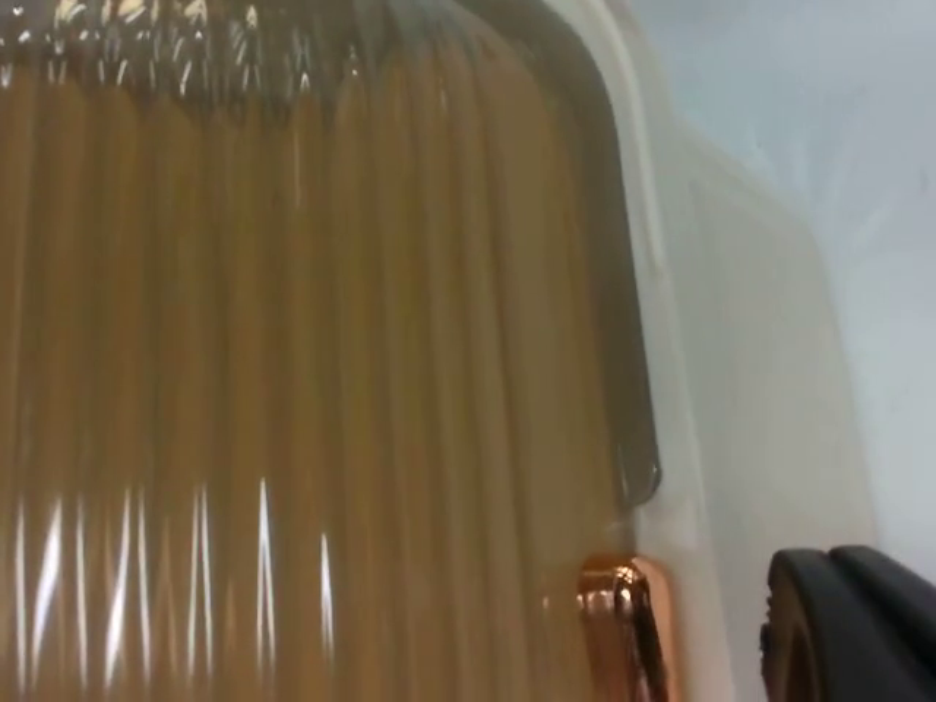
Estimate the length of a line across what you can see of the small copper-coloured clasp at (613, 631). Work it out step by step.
True span ≈ 1.3 cm
Edge pixels: (585, 637), (654, 624)
Apparent span = √((654 - 585)² + (637 - 624)²) = 70 px
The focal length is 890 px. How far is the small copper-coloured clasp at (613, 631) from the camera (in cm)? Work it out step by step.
Distance = focal length · true span / apparent span = 890 · 1.3 / 70 = 16.5 cm
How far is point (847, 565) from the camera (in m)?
0.11
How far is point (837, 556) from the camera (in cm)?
11.5
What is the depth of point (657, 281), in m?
0.17
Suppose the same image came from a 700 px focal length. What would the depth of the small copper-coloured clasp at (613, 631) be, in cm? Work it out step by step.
Distance = focal length · true span / apparent span = 700 · 1.3 / 70 = 13.0 cm
